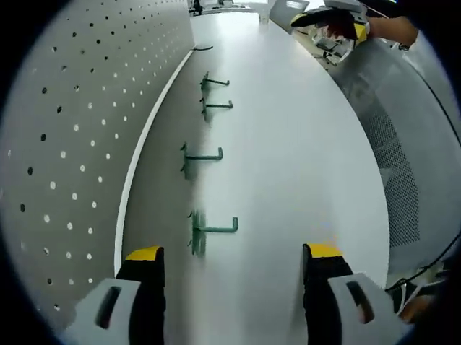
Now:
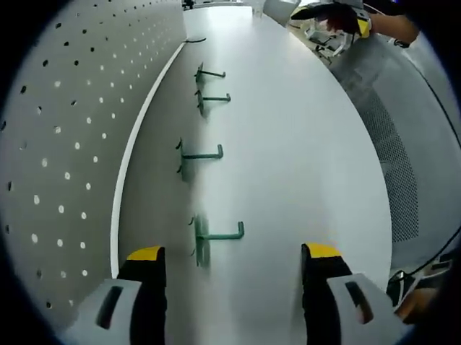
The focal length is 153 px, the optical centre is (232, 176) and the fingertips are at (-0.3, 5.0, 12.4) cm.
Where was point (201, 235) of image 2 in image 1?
[198, 227]
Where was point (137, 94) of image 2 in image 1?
[147, 99]
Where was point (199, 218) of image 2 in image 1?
[198, 213]
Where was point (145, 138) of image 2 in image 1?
[153, 140]
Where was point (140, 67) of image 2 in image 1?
[150, 74]
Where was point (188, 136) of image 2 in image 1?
[192, 139]
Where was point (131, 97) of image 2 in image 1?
[141, 102]
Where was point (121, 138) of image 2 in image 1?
[132, 139]
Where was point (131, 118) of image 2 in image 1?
[142, 120]
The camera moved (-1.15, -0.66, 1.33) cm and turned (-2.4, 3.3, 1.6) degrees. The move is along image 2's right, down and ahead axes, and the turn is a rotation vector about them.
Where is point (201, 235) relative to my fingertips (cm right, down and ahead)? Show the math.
Same point in image 1: (198, 227)
Lens distortion: too large to triangulate
Depth: about 12.4 cm
Right of the camera: about -2.7 cm
Down from the camera: about 5.1 cm
Offset = (right, down, depth) - fingertips = (-2.7, 5.1, 12.4) - (-0.3, 5.0, 12.4) = (-2.4, 0.1, 0.0) cm
Between the fingers? maybe
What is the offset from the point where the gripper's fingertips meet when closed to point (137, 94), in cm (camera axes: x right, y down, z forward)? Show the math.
Same point in image 1: (147, 99)
Lens distortion: too large to triangulate
Depth: about 15.3 cm
Right of the camera: about -12.7 cm
Down from the camera: about -11.0 cm
Offset = (right, down, depth) - fingertips = (-12.7, -11.0, 15.3) - (-0.3, 5.0, 12.4) = (-12.4, -16.0, 2.9) cm
Between the fingers? no
